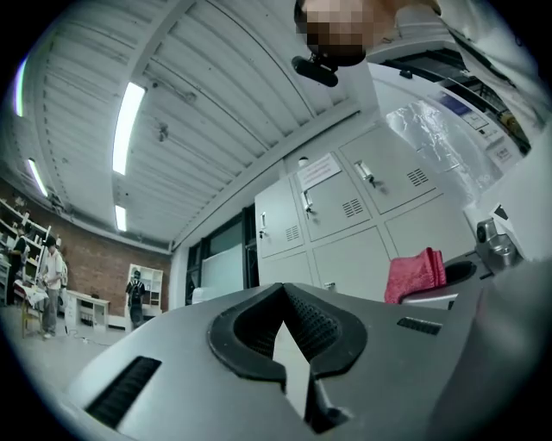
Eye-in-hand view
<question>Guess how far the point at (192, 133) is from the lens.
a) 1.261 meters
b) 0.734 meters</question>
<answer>a) 1.261 meters</answer>
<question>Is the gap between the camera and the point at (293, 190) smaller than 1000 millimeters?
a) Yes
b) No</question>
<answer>a) Yes</answer>
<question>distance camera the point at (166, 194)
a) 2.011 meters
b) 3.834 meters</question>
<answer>a) 2.011 meters</answer>
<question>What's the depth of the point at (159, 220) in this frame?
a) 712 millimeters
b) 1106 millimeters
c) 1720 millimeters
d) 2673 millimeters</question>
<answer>d) 2673 millimeters</answer>
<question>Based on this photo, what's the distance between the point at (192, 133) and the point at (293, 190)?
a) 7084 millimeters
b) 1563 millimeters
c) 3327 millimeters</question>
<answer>b) 1563 millimeters</answer>
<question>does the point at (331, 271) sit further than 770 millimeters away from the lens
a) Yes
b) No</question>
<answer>b) No</answer>
